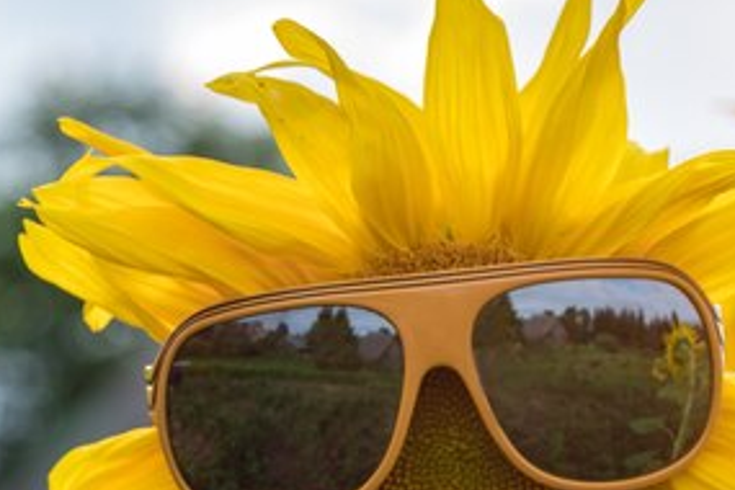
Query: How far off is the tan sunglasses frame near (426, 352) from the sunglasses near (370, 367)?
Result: Around 1.5cm.
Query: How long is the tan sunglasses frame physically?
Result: Around 14.1cm.
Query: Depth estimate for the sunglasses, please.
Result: Around 76.0cm.
